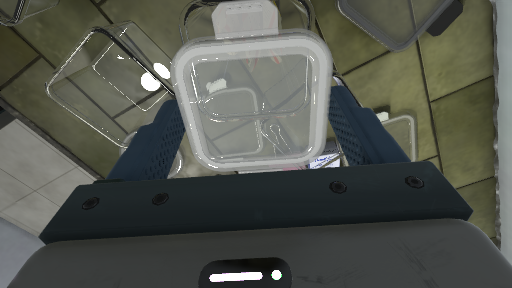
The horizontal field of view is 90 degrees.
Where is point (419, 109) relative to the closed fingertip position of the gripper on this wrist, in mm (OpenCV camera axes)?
(235, -26, 205)

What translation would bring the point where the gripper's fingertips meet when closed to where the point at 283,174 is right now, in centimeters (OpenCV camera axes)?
(0.9, 3.3, -8.5)

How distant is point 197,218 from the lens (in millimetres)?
67

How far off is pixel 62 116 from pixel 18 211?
6.637 feet

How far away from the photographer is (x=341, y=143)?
0.136 m

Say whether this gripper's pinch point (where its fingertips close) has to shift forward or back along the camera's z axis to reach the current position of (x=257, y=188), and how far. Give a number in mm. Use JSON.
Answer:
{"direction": "back", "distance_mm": 89}

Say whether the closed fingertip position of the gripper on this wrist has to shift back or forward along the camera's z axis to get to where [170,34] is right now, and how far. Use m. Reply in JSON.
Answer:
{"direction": "forward", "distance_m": 0.142}

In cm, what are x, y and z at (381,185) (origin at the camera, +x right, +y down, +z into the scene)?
(3.4, 1.1, 7.0)

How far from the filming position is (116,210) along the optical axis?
0.235ft

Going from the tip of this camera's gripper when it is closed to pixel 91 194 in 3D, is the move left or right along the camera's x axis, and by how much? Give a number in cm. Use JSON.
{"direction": "left", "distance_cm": 4.9}

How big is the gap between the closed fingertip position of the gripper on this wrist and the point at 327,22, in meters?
0.199

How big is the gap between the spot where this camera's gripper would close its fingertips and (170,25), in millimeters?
203

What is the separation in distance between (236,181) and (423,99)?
37.7 centimetres

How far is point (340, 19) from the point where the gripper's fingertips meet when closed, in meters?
0.206

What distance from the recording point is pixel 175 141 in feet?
0.474

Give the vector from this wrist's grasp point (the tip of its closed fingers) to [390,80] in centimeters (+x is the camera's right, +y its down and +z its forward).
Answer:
(18.0, -6.1, 17.9)

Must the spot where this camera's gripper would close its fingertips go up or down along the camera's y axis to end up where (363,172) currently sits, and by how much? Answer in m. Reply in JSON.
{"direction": "down", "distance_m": 0.032}

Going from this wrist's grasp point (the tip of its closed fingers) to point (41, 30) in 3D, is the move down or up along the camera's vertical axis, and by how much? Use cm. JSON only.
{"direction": "up", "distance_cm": 10.9}

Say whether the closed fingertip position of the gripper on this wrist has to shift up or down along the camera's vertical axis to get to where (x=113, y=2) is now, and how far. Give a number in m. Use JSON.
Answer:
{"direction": "up", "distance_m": 0.133}

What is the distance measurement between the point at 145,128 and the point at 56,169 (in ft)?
6.014
